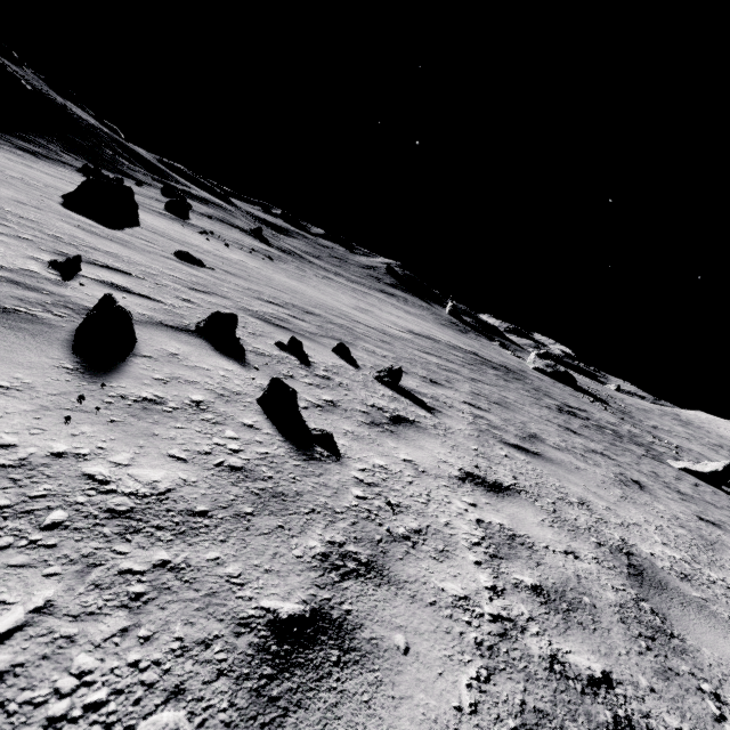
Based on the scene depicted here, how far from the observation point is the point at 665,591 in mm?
2441

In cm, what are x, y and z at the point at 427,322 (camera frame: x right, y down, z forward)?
(653, -449, 3831)

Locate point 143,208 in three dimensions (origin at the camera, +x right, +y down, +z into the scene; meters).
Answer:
(-13.97, -9.88, 22.98)

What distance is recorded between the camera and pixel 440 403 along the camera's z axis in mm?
5691

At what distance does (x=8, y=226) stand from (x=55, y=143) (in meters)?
47.1

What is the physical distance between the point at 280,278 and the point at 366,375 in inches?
524

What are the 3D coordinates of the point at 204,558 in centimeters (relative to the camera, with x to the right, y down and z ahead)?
(-50, 60, 114)

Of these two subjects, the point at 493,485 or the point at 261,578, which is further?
the point at 493,485

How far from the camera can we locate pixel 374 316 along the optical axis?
20.2m

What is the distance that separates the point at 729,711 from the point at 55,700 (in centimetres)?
239

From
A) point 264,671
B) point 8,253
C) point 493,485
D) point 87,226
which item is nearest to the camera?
point 264,671

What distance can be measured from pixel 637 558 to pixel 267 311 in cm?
620

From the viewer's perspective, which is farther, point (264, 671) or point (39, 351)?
point (39, 351)

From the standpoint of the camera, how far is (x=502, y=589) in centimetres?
166

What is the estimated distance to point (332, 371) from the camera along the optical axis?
4500mm

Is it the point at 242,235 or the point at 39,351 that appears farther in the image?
the point at 242,235

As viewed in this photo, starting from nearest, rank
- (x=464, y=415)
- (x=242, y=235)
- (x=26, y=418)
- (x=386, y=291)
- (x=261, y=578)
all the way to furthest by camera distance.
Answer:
(x=261, y=578), (x=26, y=418), (x=464, y=415), (x=242, y=235), (x=386, y=291)

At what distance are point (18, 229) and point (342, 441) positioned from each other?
5012 mm

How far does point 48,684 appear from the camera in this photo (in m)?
0.71

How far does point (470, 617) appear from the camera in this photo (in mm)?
1388

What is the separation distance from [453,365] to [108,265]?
11.5 m

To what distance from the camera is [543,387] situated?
25250 mm

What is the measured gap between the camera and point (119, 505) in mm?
1194
